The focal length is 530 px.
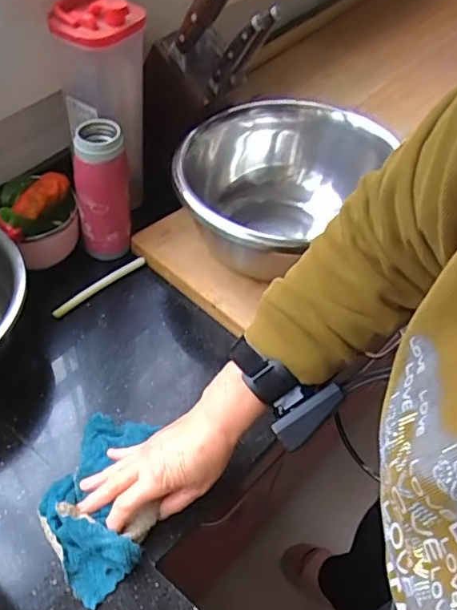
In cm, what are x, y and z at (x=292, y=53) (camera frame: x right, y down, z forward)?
(10.3, -44.7, 113.8)

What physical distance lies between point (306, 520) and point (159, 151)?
842 mm

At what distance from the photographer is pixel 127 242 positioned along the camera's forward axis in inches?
29.39

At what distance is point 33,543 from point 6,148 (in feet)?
1.754

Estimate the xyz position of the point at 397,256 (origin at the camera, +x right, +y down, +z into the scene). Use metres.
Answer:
(0.116, -0.028, 0.416)

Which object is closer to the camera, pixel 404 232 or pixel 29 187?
pixel 404 232

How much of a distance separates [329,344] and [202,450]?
144 mm

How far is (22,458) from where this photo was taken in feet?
1.749

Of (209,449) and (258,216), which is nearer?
(209,449)

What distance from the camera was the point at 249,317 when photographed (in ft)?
2.218

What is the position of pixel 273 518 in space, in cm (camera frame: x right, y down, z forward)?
(10.4, 49.4, 117.5)

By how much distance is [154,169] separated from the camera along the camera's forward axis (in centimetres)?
83.6

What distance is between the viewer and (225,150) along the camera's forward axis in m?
0.769

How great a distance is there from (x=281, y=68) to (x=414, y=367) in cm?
89.5

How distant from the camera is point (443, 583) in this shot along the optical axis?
286 millimetres

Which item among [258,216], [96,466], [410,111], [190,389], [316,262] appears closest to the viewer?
[316,262]

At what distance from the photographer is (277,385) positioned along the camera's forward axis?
465mm

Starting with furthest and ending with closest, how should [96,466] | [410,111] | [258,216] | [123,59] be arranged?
1. [410,111]
2. [258,216]
3. [123,59]
4. [96,466]

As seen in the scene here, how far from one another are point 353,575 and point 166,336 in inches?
29.88

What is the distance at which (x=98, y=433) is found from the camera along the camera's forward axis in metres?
0.561

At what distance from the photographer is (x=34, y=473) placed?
522mm

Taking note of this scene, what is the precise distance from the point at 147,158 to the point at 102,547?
0.567 metres
